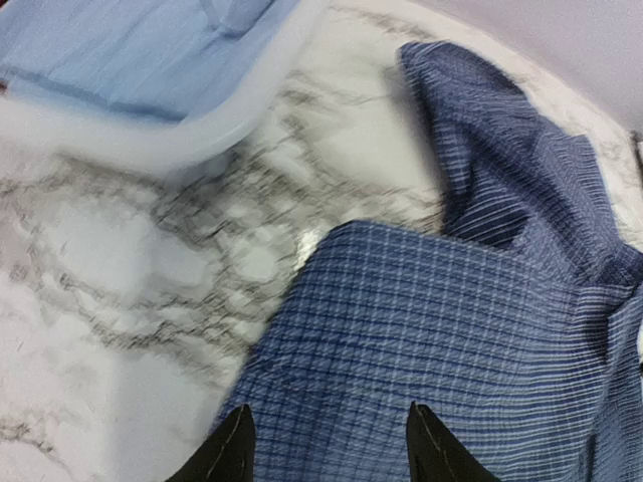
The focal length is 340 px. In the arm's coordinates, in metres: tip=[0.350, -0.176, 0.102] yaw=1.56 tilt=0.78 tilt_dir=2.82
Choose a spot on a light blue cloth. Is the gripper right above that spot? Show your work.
Light blue cloth: pixel (162, 60)
Spot straight below the gripper: (294, 397)
Error right in the picture ≈ -0.088 m
Error up in the picture ≈ 0.177 m
Picture right, in the arm's axes = (cos(yaw), sin(yaw)) = (cos(1.56), sin(1.56)) = (0.011, 1.000)
Picture up, in the arm's axes = (-sin(yaw), cos(yaw)) = (-1.000, 0.011)
Move = error right × picture right + error up × picture up = -0.088 × (0.011, 1.000) + 0.177 × (-1.000, 0.011) = (-0.178, -0.086) m
Goal = tip + move = (0.350, -0.176) + (-0.178, -0.086) = (0.172, -0.262) m
Length of the move = √((-0.178)² + (-0.086)²) = 0.198 m
Lined up (within 0.02 m)? 0.198 ≥ 0.02, so no
